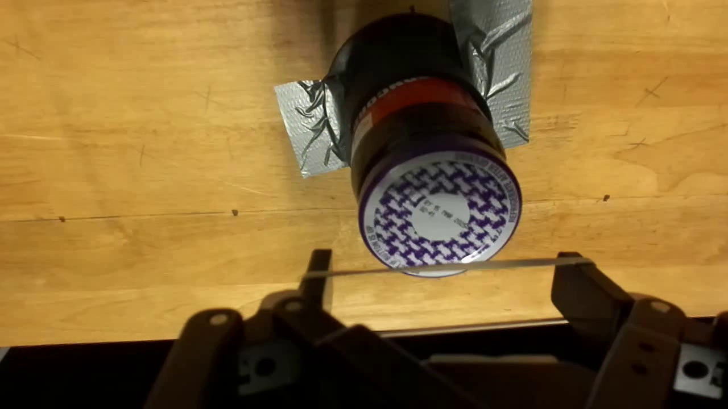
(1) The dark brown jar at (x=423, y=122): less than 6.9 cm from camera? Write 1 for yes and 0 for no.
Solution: 0
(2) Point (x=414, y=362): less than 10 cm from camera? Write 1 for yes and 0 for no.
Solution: 1
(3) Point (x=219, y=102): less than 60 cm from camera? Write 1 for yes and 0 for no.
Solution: 1
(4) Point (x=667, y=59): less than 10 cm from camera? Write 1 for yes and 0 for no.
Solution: 0
